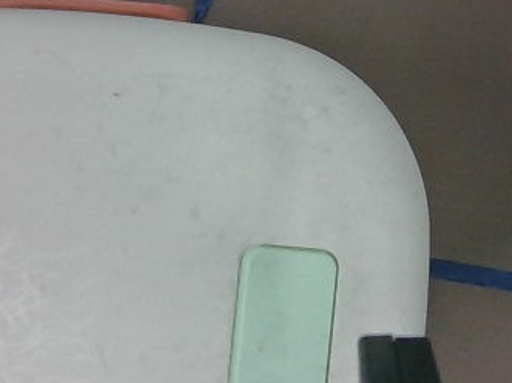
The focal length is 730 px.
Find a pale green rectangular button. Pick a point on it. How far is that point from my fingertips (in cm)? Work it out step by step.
Where the fingertips would meet: at (393, 380), depth: about 16.0 cm
Pale green rectangular button: at (286, 330), depth: about 19.1 cm
Forward = object depth - fingertip depth = 19.1 - 16.0 = 3.1 cm
Right of the fingertips: about -2.6 cm
Down from the fingertips: about -0.2 cm
Straight-line distance = sqrt(forward^2 + right^2 + down^2) = sqrt(3.1^2 + (-2.6)^2 + (-0.2)^2) = 4.1 cm
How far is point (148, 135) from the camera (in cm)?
19.5
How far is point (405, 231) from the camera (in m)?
0.199
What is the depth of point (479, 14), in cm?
38.4
